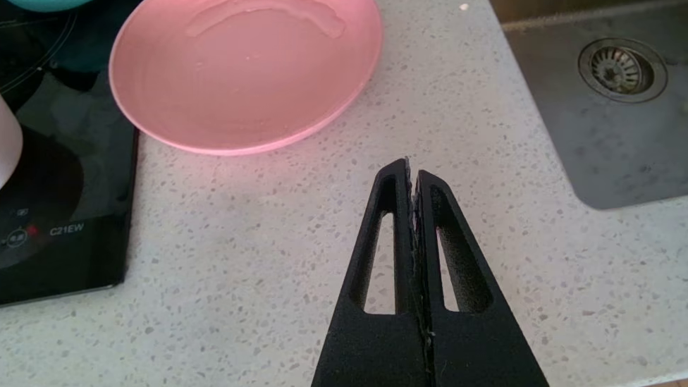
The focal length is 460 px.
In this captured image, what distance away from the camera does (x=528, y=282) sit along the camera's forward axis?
0.865 ft

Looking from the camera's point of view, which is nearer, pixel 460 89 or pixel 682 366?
pixel 682 366

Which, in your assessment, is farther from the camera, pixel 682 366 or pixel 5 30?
pixel 5 30

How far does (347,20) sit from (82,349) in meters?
0.291

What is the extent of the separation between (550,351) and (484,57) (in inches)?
8.41

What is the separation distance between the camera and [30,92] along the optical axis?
38.0 cm

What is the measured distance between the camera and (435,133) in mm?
312

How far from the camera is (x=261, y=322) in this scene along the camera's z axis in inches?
10.61

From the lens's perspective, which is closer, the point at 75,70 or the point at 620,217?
the point at 620,217

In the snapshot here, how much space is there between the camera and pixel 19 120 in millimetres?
364

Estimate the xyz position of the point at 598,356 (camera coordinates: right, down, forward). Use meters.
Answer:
(0.140, 0.089, 0.242)

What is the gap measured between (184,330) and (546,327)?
209 millimetres

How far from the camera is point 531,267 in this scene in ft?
0.879

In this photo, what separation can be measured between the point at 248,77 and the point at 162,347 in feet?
0.676

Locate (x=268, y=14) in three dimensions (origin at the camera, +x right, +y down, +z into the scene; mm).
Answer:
(-64, -152, 393)

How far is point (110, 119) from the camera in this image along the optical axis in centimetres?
35.4

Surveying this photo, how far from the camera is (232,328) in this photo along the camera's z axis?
269mm
